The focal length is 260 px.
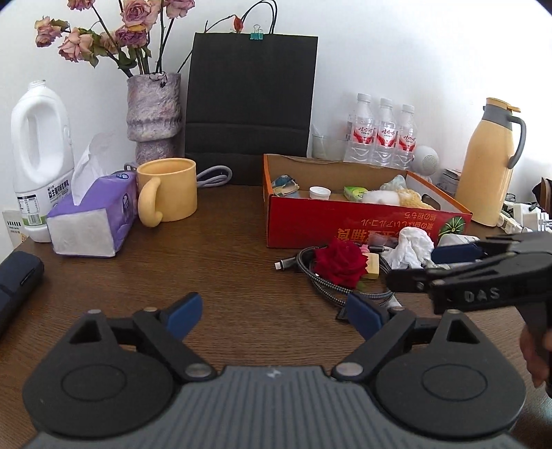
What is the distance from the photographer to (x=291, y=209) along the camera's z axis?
301 millimetres

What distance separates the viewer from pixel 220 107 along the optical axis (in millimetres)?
467

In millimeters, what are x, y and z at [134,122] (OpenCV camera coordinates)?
(-297, -231, 454)

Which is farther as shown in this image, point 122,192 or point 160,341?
point 122,192

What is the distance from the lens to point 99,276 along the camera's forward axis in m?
0.244

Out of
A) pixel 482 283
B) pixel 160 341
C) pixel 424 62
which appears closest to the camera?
pixel 160 341

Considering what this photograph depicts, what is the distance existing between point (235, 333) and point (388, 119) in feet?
1.917

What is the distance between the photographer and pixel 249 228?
1.220ft

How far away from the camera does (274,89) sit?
1.483 ft

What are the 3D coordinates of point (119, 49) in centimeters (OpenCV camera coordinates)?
(-32.5, -37.9, 36.3)

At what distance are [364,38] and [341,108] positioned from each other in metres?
0.208

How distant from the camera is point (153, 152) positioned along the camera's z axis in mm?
504

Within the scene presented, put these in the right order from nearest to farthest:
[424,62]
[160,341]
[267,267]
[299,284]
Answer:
[160,341], [299,284], [267,267], [424,62]

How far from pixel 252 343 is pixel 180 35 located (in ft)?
2.158

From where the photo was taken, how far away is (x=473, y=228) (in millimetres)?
460

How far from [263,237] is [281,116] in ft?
0.885

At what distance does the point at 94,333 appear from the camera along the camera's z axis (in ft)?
0.239

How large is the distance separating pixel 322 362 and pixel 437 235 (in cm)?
27.7

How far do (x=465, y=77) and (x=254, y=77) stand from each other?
63.2 cm

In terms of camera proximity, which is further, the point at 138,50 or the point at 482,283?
the point at 138,50

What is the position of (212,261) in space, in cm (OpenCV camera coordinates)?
(-7.3, 3.6, 29.4)

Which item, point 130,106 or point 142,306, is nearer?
point 142,306

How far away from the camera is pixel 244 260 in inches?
11.86
